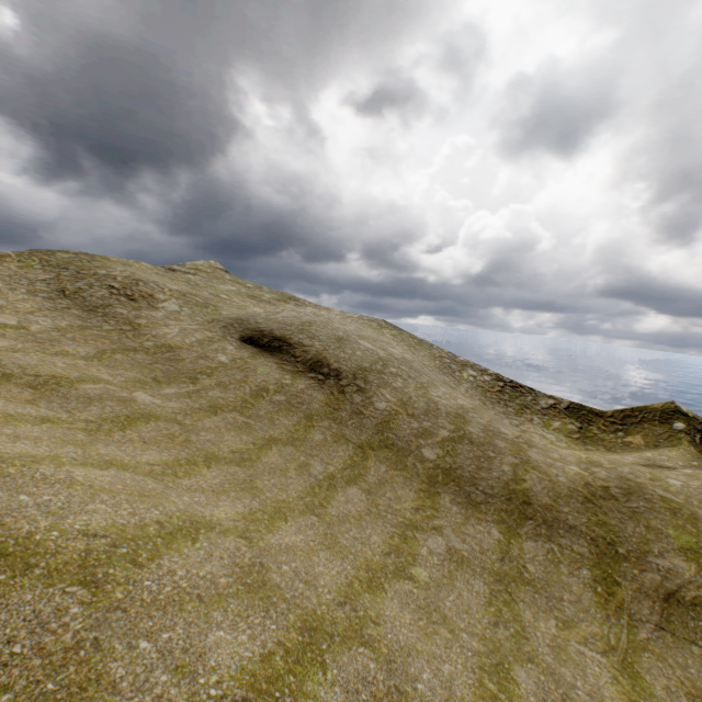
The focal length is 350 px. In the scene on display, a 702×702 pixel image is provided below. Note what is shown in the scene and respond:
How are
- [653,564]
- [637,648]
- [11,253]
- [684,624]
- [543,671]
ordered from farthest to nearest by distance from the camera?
[11,253], [653,564], [684,624], [637,648], [543,671]

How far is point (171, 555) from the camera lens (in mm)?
6066

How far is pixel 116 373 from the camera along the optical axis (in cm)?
1512

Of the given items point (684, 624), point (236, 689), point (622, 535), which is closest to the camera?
point (236, 689)

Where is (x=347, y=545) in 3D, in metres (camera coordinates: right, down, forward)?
(-0.11, 5.36, 9.66)

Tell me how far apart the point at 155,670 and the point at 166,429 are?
29.2 feet

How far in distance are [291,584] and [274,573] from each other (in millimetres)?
390

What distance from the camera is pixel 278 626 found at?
19.5 feet

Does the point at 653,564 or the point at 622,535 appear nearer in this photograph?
the point at 653,564

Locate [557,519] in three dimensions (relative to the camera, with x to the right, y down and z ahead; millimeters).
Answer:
(7975, 6495, 13539)

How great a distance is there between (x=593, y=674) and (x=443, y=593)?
378 cm

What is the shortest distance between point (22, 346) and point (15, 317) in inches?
162

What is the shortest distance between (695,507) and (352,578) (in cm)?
1611

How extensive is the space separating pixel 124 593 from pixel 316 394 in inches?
542

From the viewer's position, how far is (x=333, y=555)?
8.93 m

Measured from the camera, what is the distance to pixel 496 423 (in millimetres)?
20641

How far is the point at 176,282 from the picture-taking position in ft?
110

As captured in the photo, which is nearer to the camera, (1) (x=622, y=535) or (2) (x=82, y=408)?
(2) (x=82, y=408)

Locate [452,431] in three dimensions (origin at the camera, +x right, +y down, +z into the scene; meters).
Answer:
(5.12, 4.07, 17.72)

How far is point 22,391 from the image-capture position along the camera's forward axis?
430 inches

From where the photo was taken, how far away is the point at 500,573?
36.0ft

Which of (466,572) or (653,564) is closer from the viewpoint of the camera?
(466,572)

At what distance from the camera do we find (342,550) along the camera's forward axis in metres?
9.38
